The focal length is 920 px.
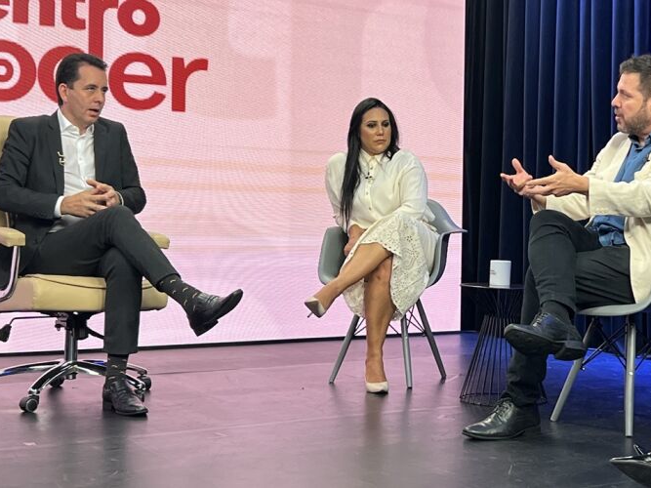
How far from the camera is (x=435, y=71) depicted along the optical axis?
17.8 ft

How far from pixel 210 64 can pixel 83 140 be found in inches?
62.0

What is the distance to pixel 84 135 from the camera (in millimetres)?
3319

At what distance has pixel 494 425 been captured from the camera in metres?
2.51

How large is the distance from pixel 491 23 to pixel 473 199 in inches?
43.0

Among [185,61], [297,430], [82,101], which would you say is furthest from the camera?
[185,61]

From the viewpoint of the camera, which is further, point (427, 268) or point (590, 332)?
point (427, 268)

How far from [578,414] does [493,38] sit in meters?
3.27

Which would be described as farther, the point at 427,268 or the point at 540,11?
the point at 540,11

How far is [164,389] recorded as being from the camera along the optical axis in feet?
11.0

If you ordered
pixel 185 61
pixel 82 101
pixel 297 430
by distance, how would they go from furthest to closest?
pixel 185 61 → pixel 82 101 → pixel 297 430

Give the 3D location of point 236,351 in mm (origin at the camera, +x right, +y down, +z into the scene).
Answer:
(-439, 533, 4552)

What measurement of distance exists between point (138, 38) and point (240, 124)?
672 millimetres

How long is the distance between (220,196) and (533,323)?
2670mm

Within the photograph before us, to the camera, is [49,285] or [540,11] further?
[540,11]

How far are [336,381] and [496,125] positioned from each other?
260 centimetres

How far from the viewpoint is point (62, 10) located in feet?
14.5

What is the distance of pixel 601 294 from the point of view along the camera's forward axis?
2.67 metres

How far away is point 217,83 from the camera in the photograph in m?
4.78

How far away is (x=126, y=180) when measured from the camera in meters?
3.37

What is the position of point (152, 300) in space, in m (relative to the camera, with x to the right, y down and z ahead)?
(-0.59, 0.19, 3.13)

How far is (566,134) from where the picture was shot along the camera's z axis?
16.3 ft

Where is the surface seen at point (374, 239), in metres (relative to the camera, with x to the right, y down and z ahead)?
(0.18, -0.02, 3.37)
